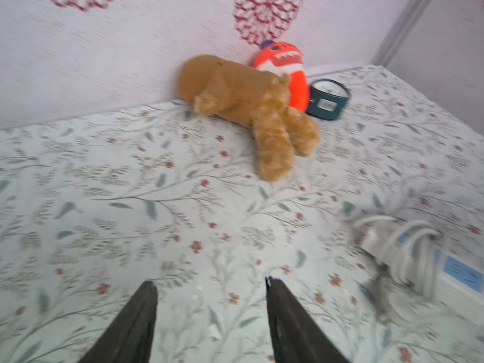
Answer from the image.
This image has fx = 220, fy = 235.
Operator: what sideways move puts the gripper in line with the power strip, in centimeters?
Robot: Right: 26.5 centimetres.
Operator: how much sideways and how much vertical for the gripper to target the brown plush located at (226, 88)
Report lengths in centimeters.
Robot: Right: 1.6 centimetres, up: 3.2 centimetres.
Operator: How far is the power strip beyond where the jaws currently end, along the gripper axis, in centimeters?
Robot: ~10.7 centimetres.
